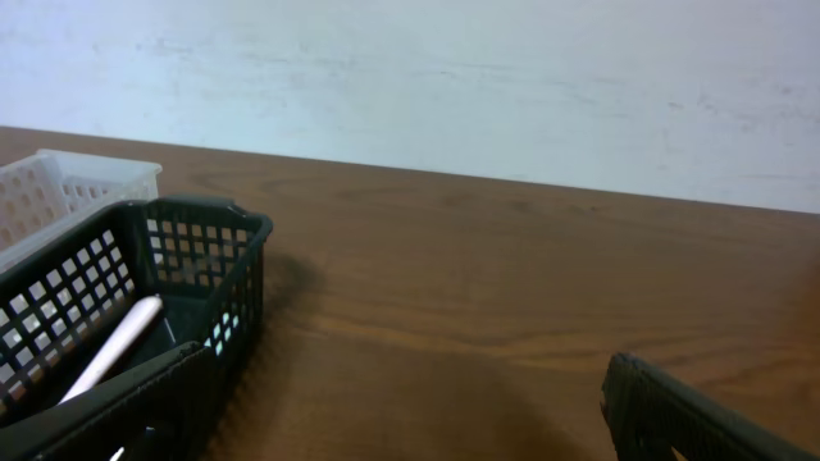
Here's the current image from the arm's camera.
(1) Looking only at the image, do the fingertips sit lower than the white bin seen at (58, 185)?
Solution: Yes.
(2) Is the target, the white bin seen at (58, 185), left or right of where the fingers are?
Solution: Easy: left.
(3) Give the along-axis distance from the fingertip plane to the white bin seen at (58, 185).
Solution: 27.4cm forward.
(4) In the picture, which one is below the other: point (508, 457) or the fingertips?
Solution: In the picture, point (508, 457) is below the fingertips.
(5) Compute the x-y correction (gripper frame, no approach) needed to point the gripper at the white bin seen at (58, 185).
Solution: It's 31.1cm left and 4.5cm down in the gripper's frame.
